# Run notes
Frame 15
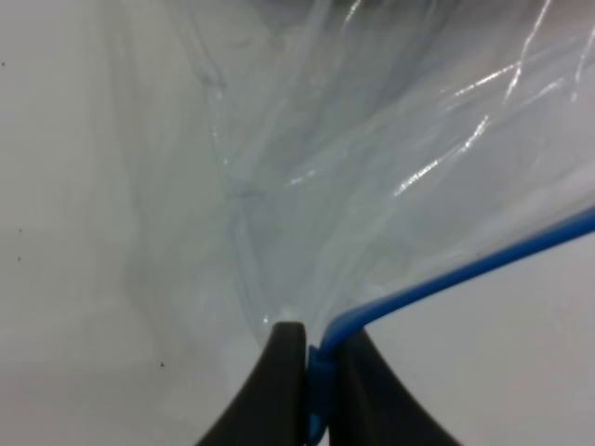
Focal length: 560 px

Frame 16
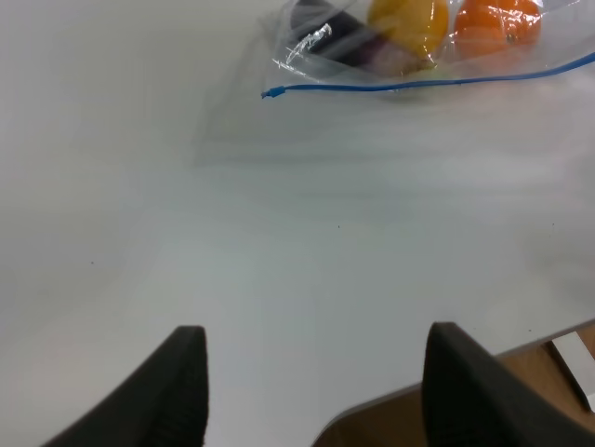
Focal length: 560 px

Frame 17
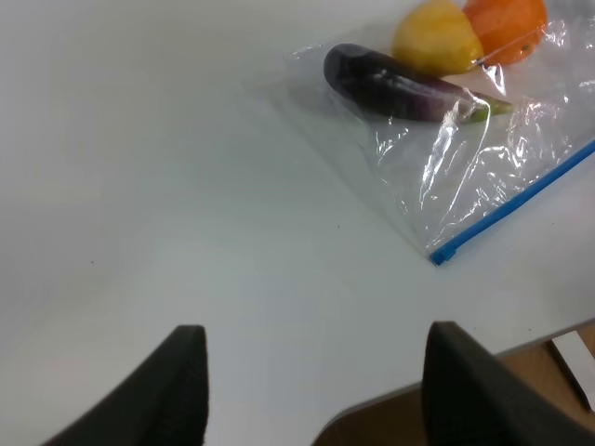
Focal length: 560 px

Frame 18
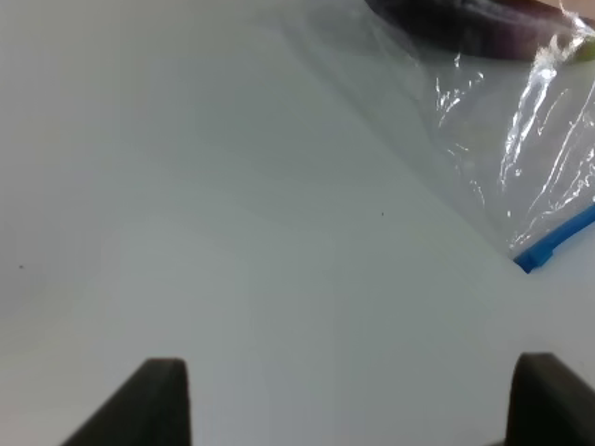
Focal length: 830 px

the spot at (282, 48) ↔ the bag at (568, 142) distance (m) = 0.183
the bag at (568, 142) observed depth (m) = 0.486
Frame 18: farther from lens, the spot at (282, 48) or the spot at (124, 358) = spot at (282, 48)
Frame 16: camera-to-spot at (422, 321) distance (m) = 0.409
